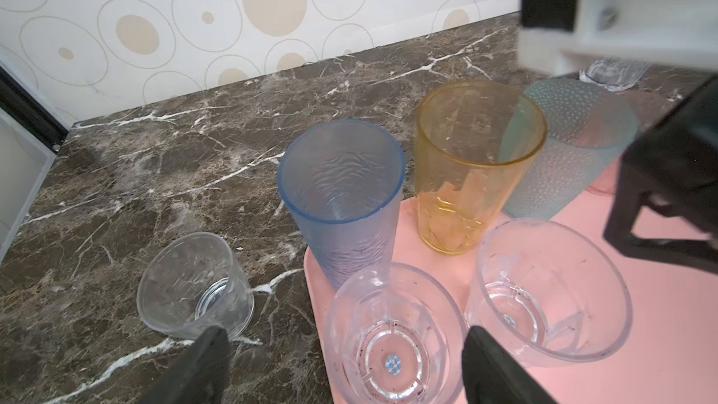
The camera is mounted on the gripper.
The horizontal offset in the image from the tool tip to the frosted tumbler at (592,122) is 21 centimetres to the right.
The side-to-side move that centers the gripper on the amber tumbler at (481,130) is 11 centimetres to the right.
In the gripper's forward direction, the gap from the tips to the tray at (684,384) measures 6 centimetres.
To aim the arm at the tray at (684,384), jog it 25 centimetres to the right and 13 centimetres down.
Going by the hand-eye camera, the hand must shift toward the frosted tumbler at (592,122) up.
Along the gripper's pointing direction, the amber tumbler at (481,130) lies ahead of the fingertips by 17 centimetres.
Projected onto the approach axis, the distance from the fingertips to the frosted tumbler at (592,122) comes to 18 centimetres.
